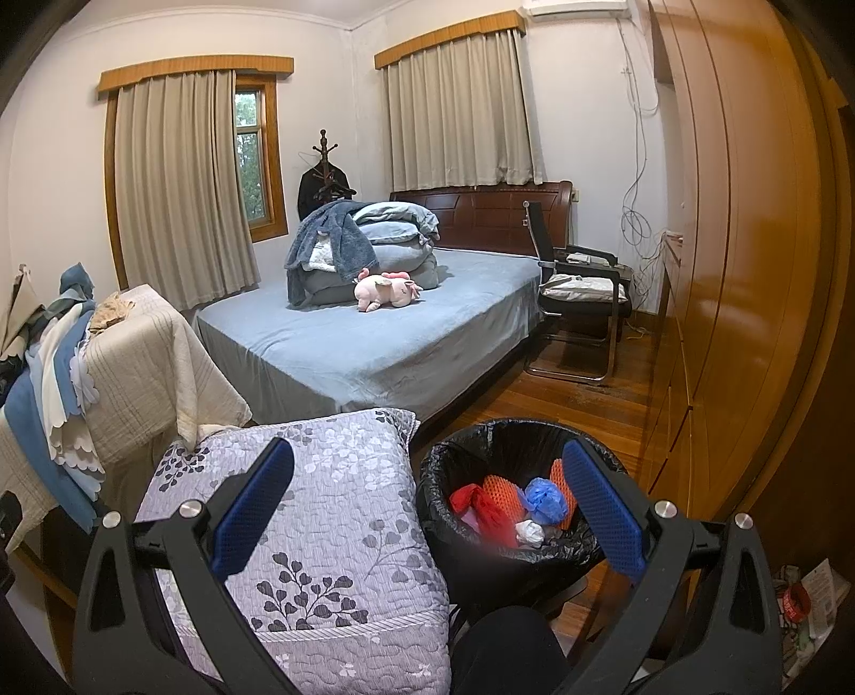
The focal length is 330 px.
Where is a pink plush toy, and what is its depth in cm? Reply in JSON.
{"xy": [390, 288], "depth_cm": 148.4}
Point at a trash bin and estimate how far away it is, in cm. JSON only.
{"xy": [491, 578], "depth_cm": 37.4}
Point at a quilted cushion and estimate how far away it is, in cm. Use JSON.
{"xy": [340, 589], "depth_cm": 35.0}
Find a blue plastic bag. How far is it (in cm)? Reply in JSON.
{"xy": [548, 508], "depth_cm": 49.6}
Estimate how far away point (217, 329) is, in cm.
157.9
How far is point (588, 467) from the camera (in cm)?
9.8
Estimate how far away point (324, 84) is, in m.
2.39
